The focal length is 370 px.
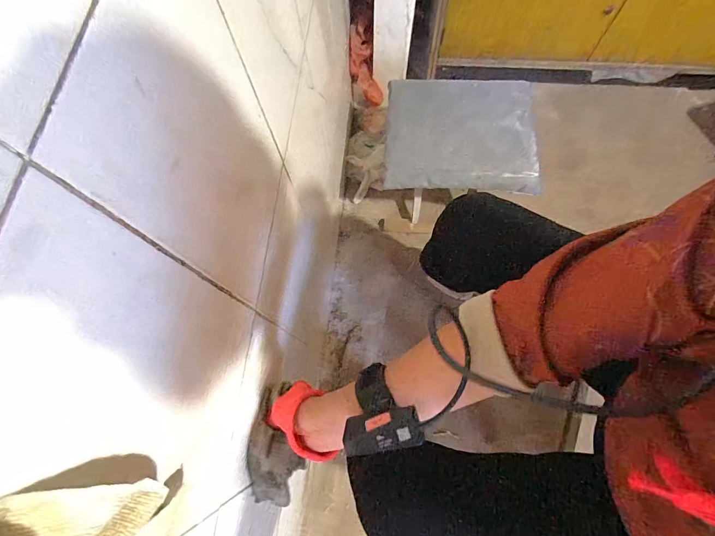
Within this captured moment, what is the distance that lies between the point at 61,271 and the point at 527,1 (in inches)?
45.07

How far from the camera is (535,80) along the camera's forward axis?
47.37 inches

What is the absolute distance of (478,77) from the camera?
1.143m

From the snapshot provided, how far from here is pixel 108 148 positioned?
198 millimetres

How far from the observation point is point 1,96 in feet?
0.460

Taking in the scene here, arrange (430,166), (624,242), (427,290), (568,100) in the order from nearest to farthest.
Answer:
1. (624,242)
2. (430,166)
3. (427,290)
4. (568,100)

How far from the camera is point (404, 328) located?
1.012m

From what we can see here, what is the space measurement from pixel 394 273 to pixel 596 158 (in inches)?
28.95

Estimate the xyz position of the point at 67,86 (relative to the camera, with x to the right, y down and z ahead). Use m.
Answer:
(-0.130, -0.082, 0.168)

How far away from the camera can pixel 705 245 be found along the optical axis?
0.663 ft

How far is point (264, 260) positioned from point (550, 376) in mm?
323

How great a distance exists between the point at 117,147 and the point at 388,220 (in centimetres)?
90.6

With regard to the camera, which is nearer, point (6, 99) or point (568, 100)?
point (6, 99)

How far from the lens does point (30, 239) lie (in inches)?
6.12

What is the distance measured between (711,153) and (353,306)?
1208 millimetres

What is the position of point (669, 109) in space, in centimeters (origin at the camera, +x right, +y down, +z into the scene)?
(99.6, -50.5, 119.2)

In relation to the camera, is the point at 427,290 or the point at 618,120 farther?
the point at 618,120

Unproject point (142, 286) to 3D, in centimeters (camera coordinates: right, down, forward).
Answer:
(-13.4, 1.1, 23.3)

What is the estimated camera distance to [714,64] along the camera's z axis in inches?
41.08

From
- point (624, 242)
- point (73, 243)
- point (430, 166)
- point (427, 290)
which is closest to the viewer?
point (73, 243)

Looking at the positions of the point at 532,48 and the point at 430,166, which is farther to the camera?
the point at 532,48

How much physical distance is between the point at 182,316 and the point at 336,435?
207mm

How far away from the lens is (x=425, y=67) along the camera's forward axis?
43.49 inches
